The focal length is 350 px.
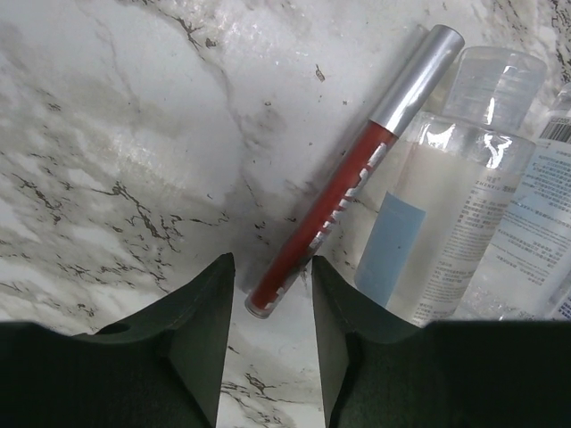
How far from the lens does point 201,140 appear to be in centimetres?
13.6

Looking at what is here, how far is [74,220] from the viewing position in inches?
5.58

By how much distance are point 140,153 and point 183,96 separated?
0.091 feet

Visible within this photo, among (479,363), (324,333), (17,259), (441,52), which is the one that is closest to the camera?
(479,363)

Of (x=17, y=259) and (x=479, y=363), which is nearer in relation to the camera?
(x=479, y=363)

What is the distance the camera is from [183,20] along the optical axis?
12.1cm

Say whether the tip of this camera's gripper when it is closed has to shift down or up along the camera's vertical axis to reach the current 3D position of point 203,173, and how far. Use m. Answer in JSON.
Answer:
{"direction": "up", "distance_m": 0.037}

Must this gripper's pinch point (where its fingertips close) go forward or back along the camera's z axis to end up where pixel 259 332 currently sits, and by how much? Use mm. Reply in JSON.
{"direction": "forward", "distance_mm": 20}

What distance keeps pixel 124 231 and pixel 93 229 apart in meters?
0.012

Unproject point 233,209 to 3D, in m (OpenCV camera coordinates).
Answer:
(-0.023, -0.004, 0.147)

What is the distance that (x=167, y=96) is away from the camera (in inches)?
5.09

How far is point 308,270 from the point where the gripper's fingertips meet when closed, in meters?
0.020

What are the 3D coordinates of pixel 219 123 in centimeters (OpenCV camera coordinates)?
(-2.7, -3.6, 13.4)

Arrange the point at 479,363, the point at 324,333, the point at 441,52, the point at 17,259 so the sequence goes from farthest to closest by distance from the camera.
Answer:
the point at 17,259
the point at 441,52
the point at 324,333
the point at 479,363

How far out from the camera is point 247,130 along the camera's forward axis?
13.6 centimetres

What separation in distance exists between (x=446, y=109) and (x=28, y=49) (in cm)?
14.4

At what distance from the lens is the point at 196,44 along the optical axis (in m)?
0.124

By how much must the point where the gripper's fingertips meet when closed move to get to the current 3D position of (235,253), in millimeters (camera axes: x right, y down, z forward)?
(-16, -3, 4)

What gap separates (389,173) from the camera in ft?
0.485

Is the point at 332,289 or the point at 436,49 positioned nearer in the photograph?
the point at 332,289

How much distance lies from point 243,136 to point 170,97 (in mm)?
30

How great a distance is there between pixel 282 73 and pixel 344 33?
0.089 feet

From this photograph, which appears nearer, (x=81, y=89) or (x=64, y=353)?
(x=64, y=353)

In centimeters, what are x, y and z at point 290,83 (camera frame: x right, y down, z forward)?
(0.1, -5.1, 13.2)

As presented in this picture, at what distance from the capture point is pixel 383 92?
0.447 ft

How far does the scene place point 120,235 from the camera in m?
0.146

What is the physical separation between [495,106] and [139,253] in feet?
0.474
